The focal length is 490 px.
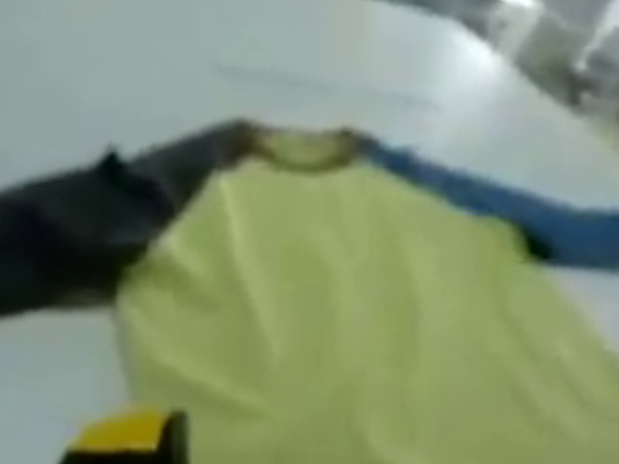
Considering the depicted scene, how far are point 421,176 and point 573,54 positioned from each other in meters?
3.904

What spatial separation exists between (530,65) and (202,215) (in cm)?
428.1

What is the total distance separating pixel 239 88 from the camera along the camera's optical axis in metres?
0.550

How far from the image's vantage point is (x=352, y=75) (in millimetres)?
683

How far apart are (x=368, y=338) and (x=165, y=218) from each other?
0.164 meters

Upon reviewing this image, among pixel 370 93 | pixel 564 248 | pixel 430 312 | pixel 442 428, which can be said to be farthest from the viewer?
pixel 370 93

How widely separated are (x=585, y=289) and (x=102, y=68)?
56.6 cm

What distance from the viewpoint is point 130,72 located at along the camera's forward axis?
51.1cm

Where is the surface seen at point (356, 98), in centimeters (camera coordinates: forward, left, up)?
(61.7, -5.6, 17.1)

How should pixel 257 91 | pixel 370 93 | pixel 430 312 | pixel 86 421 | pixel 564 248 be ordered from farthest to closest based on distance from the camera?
pixel 370 93
pixel 257 91
pixel 564 248
pixel 430 312
pixel 86 421

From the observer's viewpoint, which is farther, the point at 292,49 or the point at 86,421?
the point at 292,49

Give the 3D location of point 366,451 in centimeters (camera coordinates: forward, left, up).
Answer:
(24.7, -2.4, -11.8)

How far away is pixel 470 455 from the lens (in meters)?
0.254

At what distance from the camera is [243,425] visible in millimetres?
243

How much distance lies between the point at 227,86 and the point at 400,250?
11.49 inches

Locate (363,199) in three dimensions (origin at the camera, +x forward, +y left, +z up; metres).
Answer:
(0.434, -0.048, 0.029)

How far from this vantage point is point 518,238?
1.459 feet

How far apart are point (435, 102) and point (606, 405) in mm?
510

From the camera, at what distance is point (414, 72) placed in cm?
77.5

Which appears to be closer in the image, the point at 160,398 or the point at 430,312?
the point at 160,398

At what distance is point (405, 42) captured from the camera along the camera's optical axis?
2.974ft

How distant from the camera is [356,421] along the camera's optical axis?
0.261 m

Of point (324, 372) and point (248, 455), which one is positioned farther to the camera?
point (324, 372)
